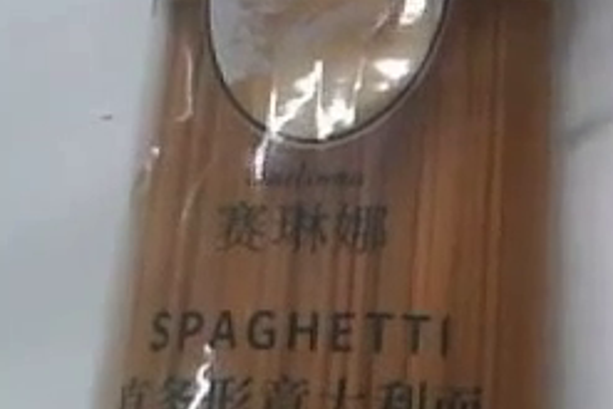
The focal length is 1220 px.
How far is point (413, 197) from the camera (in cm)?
23.5
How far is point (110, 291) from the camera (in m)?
0.267
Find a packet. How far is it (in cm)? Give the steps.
Pixel: (341, 298)
Edge pixels: (130, 245), (550, 291)
Size in pixels = sqrt((550 - 130)^2 + (291 - 245)^2) = 423 px
Physical size ≈ 8.4 cm
Depth = focal length * physical size / size in pixels = 1220 * 8.4 / 423 = 24.2 cm
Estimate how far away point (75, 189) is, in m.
0.277
